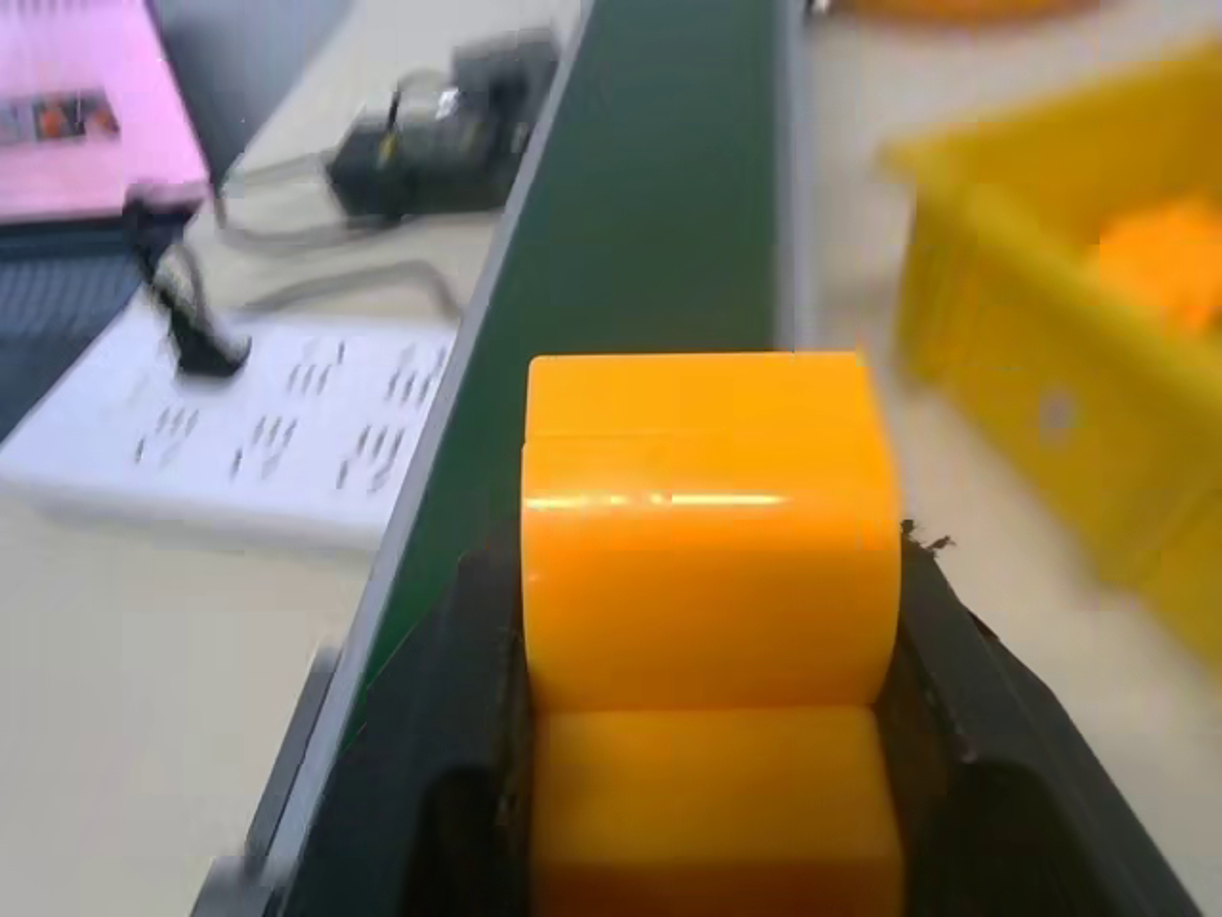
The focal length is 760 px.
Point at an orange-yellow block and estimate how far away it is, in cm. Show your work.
Position in the image: (711, 497)
Edges: (524, 535), (898, 528)
Span in the image = √((898 − 524)² + (535 − 528)²) = 374 px
Actual span ≈ 3.3 cm
Distance from the camera = focal length × actual span / span in the image = 760 × 3.3 / 374 = 6.7 cm
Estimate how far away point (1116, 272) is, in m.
0.246
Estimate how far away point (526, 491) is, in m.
0.068
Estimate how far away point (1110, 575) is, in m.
0.208
